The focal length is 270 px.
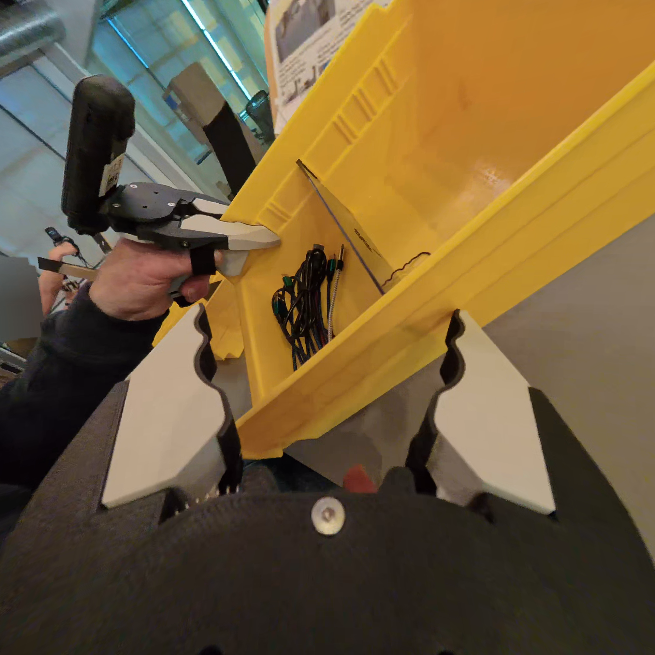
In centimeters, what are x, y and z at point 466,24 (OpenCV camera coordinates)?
(9.5, -20.7, 18.8)

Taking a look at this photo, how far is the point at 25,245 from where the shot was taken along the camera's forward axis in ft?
12.194

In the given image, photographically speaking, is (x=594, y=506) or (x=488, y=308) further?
(x=488, y=308)

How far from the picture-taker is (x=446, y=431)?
0.069 metres

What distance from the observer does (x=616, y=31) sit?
12.3 cm

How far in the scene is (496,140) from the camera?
0.203m

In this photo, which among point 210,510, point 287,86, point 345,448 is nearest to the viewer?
point 210,510

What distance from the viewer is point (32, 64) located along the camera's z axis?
11.878 ft

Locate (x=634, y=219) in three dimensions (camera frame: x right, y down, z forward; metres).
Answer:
(0.138, -0.049, 0.124)

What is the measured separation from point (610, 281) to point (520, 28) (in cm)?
19.1

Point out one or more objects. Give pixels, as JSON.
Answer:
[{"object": "silver braided cable", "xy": [331, 309]}]

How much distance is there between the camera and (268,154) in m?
0.236

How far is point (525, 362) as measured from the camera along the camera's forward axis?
223mm

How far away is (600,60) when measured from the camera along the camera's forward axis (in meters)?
0.135

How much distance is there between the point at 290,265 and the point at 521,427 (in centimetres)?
27.5

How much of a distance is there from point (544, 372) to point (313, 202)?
9.87 inches

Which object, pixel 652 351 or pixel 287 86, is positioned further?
pixel 287 86

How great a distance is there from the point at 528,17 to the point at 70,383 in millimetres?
471
